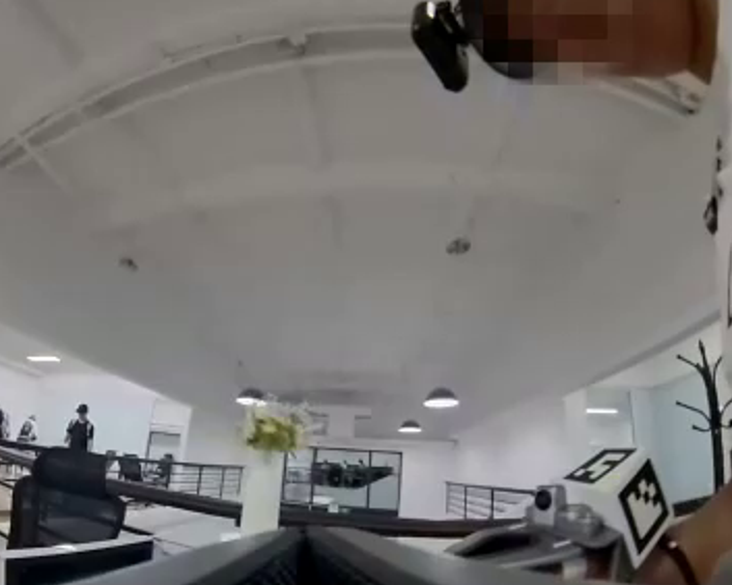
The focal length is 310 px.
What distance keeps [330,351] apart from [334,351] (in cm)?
6.4

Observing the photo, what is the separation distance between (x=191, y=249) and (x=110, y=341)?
1535 millimetres

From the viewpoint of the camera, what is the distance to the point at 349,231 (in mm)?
3145

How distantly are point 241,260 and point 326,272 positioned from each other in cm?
95.6

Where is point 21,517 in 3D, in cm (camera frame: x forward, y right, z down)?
(50.6, -125.1, 75.8)

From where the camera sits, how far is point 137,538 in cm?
40.1

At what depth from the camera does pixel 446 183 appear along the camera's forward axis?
2.78 meters

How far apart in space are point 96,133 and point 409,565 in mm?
3306

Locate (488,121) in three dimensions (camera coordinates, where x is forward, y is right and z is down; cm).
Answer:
(237.3, 94.8, -131.7)

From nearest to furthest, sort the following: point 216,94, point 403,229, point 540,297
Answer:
point 216,94 < point 403,229 < point 540,297

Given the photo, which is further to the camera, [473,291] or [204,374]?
[204,374]

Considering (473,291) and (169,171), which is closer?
(169,171)

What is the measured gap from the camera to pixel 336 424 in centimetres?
593.7

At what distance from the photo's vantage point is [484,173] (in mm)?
2690

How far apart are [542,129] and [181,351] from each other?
15.849 feet

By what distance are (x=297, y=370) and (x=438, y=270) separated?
3.01 m

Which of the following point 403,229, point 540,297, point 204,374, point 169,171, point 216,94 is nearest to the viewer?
point 216,94

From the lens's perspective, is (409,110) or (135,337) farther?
(135,337)

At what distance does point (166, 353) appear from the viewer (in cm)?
380.4

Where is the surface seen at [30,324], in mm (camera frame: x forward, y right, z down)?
(2006, -3229, 90)

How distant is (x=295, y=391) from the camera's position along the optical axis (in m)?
5.73

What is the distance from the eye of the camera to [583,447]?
3.21 meters

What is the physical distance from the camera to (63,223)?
2.32 meters
